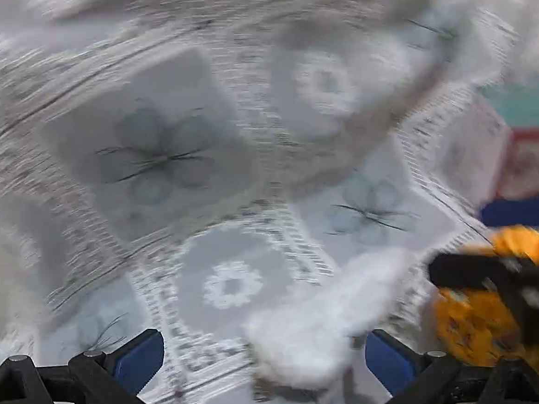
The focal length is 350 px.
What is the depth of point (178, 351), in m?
0.225
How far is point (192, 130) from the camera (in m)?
0.198
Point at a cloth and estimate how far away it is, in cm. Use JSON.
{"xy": [128, 143], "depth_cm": 18.9}
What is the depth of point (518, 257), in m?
0.113
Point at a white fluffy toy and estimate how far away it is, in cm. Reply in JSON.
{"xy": [300, 340], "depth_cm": 17.3}
